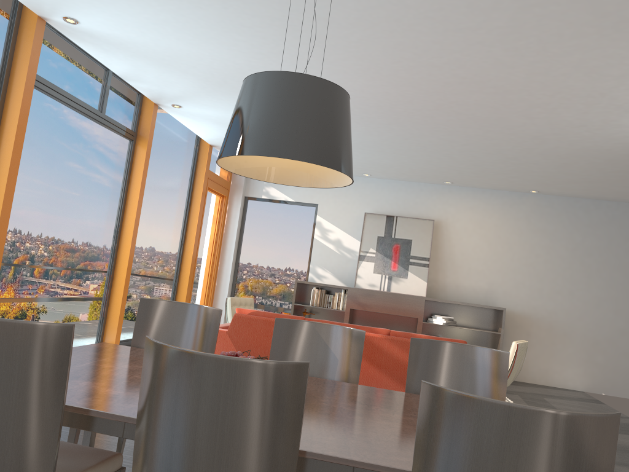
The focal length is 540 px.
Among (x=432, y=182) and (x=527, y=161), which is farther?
(x=432, y=182)

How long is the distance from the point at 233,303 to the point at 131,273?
1.41m

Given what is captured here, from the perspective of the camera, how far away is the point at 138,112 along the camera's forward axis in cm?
687

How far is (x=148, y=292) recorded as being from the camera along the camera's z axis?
25.5 ft

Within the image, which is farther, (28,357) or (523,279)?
(523,279)

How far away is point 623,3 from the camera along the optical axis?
11.2 ft

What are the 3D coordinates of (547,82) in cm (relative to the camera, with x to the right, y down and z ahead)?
(201, -129, 471)

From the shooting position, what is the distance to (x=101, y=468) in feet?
6.03

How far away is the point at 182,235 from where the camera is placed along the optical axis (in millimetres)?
8639

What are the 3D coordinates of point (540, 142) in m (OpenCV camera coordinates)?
(2.67, -1.04, 6.43)

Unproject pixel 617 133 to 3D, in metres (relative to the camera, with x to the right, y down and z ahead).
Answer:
(3.20, -1.03, 5.77)

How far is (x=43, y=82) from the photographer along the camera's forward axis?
202 inches

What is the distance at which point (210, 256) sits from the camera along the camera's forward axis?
971 cm

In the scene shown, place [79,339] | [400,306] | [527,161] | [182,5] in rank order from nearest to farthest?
[182,5] → [79,339] → [527,161] → [400,306]

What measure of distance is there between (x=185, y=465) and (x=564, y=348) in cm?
882

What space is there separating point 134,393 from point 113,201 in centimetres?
512

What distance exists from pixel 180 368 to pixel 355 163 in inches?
299

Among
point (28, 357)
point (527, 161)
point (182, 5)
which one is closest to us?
point (28, 357)

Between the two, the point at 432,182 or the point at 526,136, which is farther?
the point at 432,182

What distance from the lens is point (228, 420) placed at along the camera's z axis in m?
1.36

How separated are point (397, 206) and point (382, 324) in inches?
84.6

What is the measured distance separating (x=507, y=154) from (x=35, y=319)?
19.3 ft

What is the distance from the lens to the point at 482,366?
2.71m
